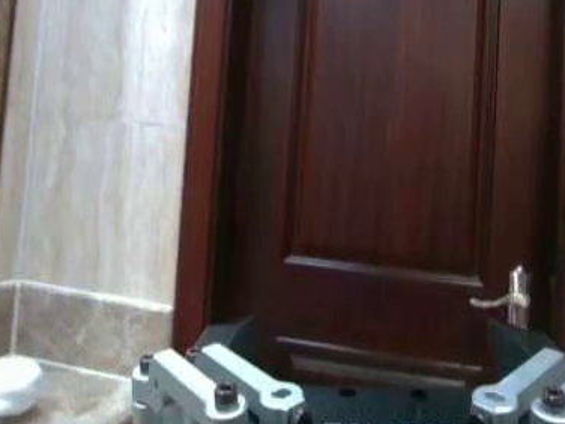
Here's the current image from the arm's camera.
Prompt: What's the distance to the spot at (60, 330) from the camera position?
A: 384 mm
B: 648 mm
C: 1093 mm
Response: C

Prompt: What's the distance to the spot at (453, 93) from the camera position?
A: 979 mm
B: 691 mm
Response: A

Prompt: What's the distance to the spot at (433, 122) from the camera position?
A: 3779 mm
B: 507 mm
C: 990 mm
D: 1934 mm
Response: C

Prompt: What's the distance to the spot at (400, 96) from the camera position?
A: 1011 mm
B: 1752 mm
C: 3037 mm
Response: A

